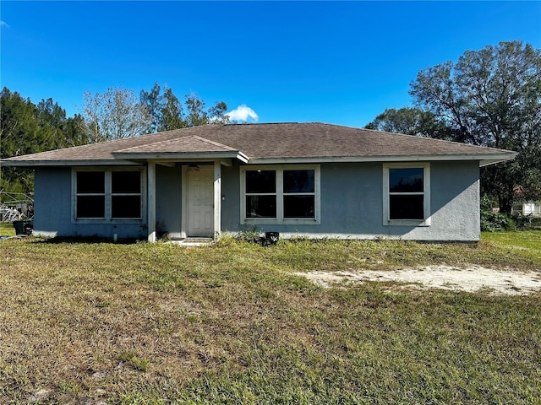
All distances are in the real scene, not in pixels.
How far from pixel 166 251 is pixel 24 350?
500cm

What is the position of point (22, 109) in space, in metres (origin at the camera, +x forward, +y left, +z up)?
(23.58, 18.07, 6.80)

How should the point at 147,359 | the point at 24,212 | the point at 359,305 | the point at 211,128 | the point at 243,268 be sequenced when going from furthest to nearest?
the point at 24,212 > the point at 211,128 > the point at 243,268 > the point at 359,305 > the point at 147,359

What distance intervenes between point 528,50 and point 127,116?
30.1 meters

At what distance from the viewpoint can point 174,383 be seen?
2.52 m

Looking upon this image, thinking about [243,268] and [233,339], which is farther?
[243,268]

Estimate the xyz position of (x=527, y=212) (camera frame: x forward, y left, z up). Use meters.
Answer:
(33.06, -26.29, -0.99)

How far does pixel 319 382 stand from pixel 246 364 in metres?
0.65

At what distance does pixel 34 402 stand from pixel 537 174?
24329 millimetres

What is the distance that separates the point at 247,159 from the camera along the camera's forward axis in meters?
9.34

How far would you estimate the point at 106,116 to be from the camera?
28.6 m

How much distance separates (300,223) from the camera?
9.85m

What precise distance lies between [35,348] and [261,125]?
11517 mm

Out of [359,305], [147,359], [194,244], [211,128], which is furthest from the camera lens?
[211,128]

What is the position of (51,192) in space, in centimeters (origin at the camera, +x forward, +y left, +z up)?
(1073, 725, 32)

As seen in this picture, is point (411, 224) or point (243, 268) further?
point (411, 224)

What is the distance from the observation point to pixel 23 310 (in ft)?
12.8

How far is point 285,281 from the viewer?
5.41 metres

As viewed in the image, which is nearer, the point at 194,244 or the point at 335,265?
the point at 335,265

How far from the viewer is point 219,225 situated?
9070 millimetres

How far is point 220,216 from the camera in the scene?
9.67 metres

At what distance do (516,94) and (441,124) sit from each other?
434 cm

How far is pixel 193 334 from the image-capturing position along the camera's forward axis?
3348 millimetres
